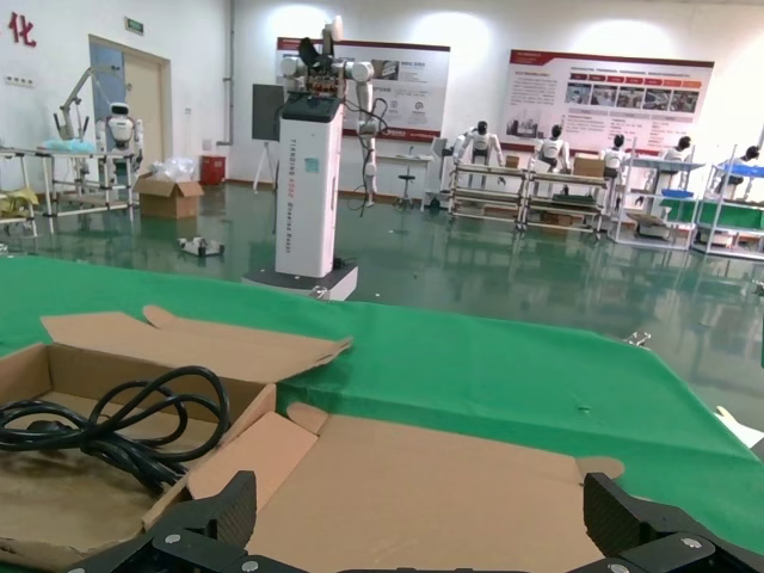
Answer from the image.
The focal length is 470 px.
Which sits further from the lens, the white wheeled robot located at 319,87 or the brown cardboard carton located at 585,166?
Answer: The brown cardboard carton
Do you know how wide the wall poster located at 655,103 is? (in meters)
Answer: 1.145 meters
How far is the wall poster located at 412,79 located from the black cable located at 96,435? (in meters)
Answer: 6.819 meters
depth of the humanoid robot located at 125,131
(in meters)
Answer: 5.426 meters
